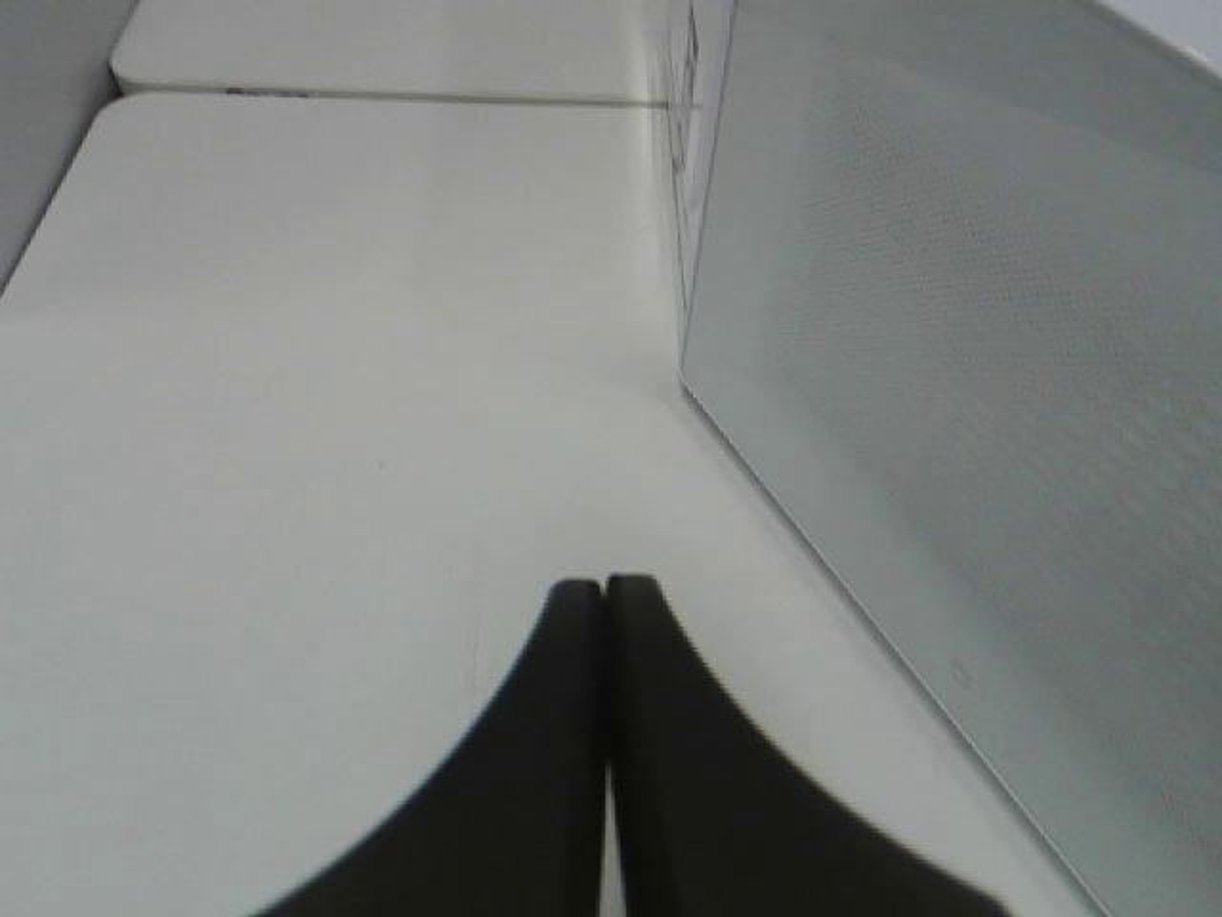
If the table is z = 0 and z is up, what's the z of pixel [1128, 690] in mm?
105 millimeters
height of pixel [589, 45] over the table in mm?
0 millimeters
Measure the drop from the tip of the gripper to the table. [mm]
242 millimeters
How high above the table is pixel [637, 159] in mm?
0 millimeters
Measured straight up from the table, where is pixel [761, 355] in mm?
80 millimeters
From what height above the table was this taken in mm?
358 millimeters
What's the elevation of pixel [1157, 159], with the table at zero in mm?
237 millimeters
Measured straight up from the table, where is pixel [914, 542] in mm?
72 millimeters
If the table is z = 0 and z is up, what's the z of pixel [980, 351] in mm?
162 millimeters
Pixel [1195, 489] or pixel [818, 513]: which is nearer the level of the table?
pixel [818, 513]
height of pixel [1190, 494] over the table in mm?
174 millimeters
